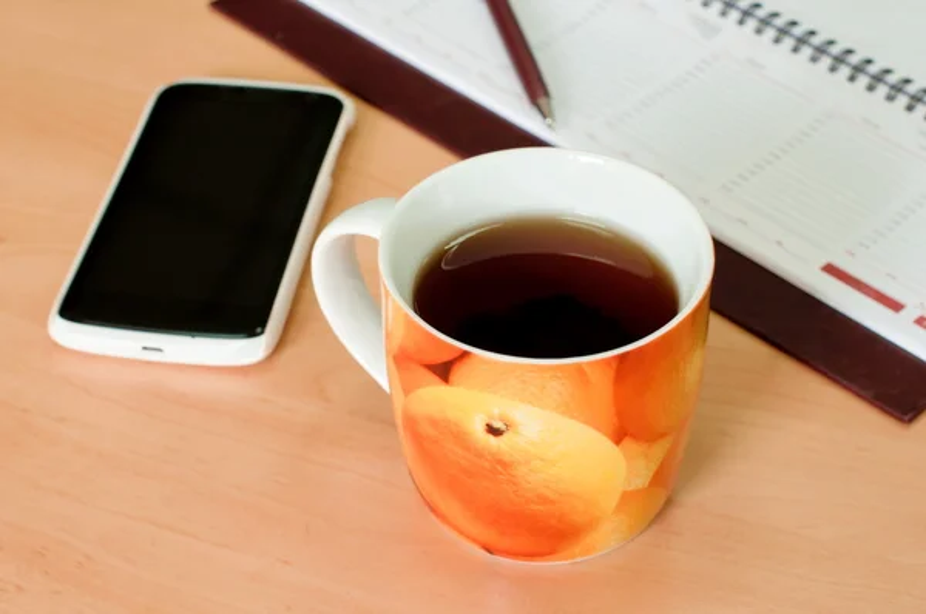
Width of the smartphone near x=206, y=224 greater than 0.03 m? yes
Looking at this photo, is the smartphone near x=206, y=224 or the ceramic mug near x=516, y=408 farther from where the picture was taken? The smartphone, it's more distant.
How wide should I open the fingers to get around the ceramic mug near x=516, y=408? Looks like 9.0 cm.
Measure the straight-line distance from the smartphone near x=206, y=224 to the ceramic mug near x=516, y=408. approx 18.0 cm
